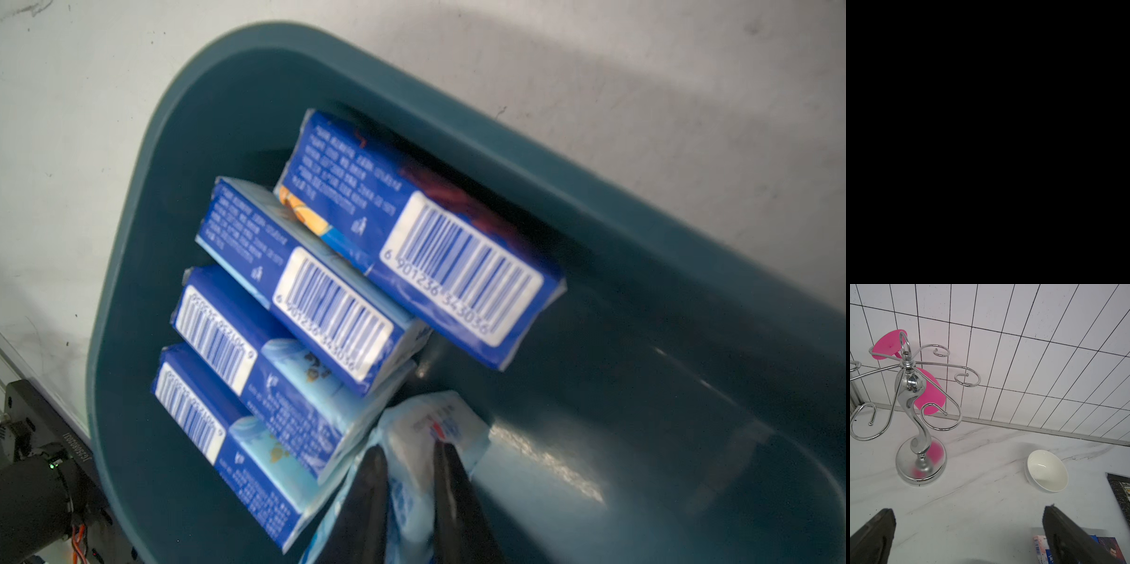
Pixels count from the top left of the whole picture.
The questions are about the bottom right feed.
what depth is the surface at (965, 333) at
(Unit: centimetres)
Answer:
About 40.3cm.
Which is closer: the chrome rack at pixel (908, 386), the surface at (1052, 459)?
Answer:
The chrome rack at pixel (908, 386).
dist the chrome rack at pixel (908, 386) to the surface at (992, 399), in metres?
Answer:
About 0.354m.
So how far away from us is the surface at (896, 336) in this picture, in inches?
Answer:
About 10.5in.
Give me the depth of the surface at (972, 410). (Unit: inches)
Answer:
About 23.4in.
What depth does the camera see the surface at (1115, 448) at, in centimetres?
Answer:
About 70.9cm.
